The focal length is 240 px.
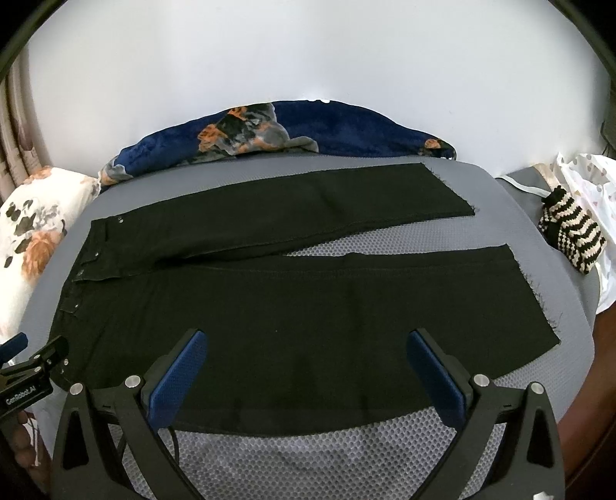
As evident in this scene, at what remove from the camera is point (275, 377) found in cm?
19.8

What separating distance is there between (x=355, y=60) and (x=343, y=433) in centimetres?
68.4

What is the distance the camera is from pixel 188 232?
12.93 inches

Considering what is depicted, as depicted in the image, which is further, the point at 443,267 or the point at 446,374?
the point at 443,267

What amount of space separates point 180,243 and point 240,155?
0.336 metres

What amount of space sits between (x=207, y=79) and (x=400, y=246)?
0.598 metres

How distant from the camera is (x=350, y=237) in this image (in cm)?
32.5

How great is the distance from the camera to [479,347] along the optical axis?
19.9 centimetres

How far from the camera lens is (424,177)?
42.9 cm

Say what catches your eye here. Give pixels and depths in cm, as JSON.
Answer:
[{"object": "navy floral blanket", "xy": [277, 131], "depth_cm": 46.2}]

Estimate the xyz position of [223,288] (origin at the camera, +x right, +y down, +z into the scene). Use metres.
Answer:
(-0.099, 0.031, 0.267)

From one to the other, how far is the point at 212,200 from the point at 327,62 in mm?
428

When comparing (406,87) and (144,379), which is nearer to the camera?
(144,379)

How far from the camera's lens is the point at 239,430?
0.163 meters

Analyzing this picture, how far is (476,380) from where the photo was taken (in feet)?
0.201

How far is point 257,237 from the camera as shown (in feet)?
1.027

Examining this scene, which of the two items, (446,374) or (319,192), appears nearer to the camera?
(446,374)

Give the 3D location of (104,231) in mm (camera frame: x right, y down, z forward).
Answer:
(-415, -63, 352)
